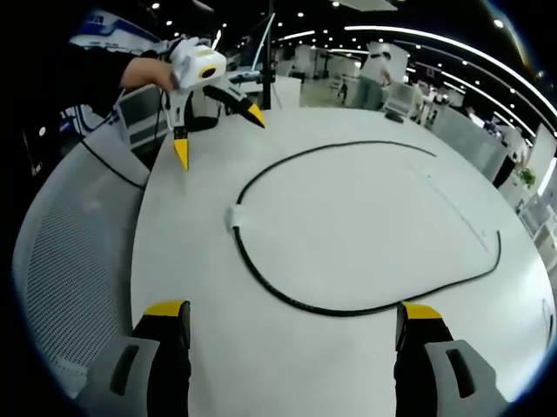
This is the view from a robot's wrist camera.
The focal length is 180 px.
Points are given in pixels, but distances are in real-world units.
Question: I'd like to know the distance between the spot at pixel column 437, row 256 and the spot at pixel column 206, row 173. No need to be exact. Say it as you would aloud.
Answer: Sixteen inches

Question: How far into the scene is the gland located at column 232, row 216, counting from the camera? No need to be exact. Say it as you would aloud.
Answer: Nine inches

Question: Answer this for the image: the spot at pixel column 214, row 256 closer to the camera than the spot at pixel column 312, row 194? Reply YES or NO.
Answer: YES

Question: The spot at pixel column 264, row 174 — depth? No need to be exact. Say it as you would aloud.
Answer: Twelve inches

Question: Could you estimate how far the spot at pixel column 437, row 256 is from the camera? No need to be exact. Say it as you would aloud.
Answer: Eight inches

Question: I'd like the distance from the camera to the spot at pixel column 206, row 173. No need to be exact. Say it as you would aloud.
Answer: Twelve inches

